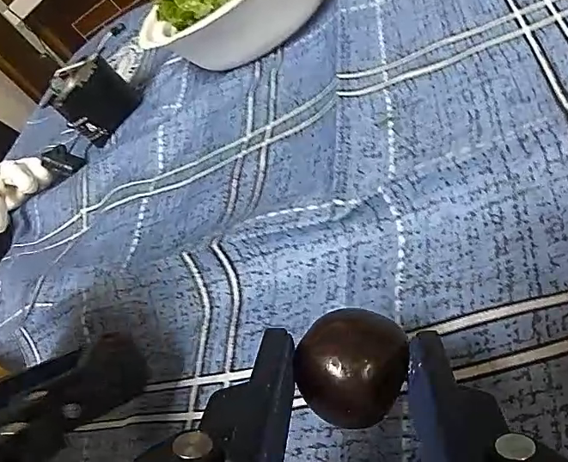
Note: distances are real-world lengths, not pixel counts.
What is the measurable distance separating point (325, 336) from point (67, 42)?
1.478m

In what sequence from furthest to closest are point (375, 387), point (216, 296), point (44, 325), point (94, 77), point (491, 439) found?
point (94, 77)
point (44, 325)
point (216, 296)
point (375, 387)
point (491, 439)

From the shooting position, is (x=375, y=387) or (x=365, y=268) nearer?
(x=375, y=387)

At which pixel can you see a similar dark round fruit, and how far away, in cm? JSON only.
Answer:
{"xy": [354, 372], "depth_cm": 11.7}

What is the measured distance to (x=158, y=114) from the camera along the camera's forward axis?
36.7 centimetres

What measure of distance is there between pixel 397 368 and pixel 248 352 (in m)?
0.085

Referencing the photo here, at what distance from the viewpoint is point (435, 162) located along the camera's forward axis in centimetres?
18.3

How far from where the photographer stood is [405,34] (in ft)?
0.826

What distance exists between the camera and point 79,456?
0.217 meters

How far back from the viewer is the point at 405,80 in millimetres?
228

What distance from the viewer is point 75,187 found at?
382 mm

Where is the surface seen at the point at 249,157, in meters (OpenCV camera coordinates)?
(-0.018, -0.038, 0.269)

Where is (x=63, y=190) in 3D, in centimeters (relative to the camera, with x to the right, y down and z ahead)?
(-17.6, -3.0, 39.3)

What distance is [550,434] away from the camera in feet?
0.373

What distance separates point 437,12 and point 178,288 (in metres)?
0.186

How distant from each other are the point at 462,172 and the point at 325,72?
0.128 metres

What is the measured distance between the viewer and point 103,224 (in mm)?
321
